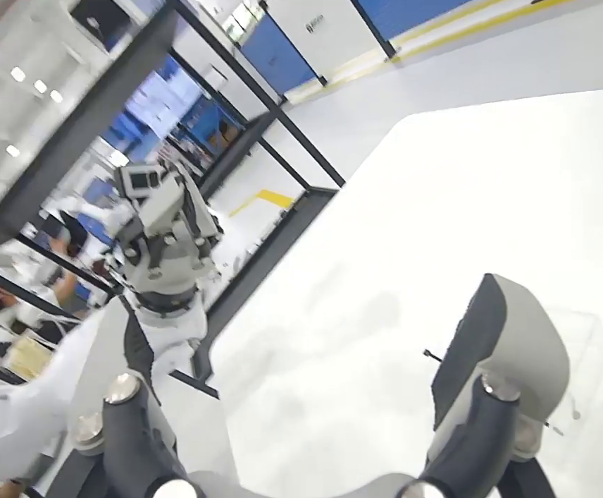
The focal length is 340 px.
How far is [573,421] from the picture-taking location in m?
0.209

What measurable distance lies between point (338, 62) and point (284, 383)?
2743mm

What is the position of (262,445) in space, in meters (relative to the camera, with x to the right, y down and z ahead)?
(-0.048, 0.225, 0.390)

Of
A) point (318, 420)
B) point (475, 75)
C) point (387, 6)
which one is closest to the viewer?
point (318, 420)

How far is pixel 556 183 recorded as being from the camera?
32.9 centimetres

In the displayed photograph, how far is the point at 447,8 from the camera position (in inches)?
70.60

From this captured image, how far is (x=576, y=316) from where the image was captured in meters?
0.246

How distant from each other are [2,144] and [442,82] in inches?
199.19

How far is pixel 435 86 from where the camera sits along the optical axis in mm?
1848

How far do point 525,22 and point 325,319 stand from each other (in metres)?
2.039

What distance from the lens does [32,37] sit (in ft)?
11.818

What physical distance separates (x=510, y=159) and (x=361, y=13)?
219.3 centimetres

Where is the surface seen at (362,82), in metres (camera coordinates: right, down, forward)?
(0.471, -1.346, 2.739)

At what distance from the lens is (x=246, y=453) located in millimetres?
399

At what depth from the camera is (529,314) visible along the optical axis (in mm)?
83

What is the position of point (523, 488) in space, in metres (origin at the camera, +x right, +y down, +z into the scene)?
(0.048, 0.052, 0.070)

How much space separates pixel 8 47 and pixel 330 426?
497.0 centimetres

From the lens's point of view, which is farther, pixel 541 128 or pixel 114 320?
pixel 541 128

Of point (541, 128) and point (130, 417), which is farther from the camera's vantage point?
point (541, 128)

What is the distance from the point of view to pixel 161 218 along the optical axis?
0.252 metres

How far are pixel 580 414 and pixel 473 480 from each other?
221mm

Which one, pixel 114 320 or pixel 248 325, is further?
pixel 248 325

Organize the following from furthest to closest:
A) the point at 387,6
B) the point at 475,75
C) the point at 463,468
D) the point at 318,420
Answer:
the point at 387,6
the point at 475,75
the point at 318,420
the point at 463,468
